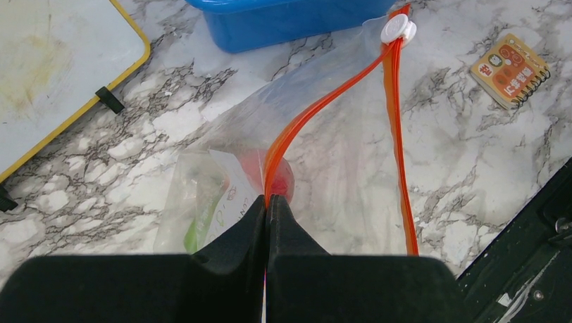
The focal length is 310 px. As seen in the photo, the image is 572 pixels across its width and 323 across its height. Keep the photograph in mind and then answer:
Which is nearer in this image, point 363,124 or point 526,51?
point 363,124

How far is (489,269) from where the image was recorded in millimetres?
375

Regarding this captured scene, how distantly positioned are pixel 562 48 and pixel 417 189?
0.357 metres

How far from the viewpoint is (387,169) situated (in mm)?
391

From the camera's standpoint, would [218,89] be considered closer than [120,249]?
No

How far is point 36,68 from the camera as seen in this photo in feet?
0.982

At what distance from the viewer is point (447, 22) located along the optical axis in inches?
18.32

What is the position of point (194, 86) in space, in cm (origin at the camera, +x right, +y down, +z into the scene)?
(-11.6, -9.4, 38.4)

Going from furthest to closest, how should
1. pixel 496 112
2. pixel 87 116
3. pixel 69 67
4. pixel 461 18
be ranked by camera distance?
pixel 461 18
pixel 496 112
pixel 87 116
pixel 69 67

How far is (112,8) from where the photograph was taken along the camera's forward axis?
32.4 centimetres

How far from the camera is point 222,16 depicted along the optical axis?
0.314 metres

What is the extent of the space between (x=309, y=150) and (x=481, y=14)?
367 millimetres

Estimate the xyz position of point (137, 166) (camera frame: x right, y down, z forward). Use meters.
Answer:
(-0.172, 0.006, 0.351)

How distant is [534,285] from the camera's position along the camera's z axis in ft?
1.222

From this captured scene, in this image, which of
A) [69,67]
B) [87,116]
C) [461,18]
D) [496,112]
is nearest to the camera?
[69,67]

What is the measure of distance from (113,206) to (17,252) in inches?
3.99

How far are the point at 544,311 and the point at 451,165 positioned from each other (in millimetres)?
202

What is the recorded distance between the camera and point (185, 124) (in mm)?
370

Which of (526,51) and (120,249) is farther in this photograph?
(526,51)

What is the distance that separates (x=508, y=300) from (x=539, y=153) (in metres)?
0.209

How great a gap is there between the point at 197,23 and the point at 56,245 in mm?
314

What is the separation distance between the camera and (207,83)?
1.273 ft

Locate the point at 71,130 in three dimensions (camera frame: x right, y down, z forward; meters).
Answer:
(-0.250, -0.036, 0.351)
